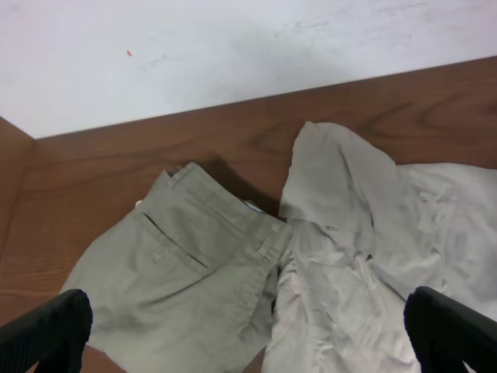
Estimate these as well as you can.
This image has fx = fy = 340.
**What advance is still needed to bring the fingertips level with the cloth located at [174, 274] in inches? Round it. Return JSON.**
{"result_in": 10}

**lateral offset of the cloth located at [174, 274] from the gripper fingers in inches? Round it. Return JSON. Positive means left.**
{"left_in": 4}

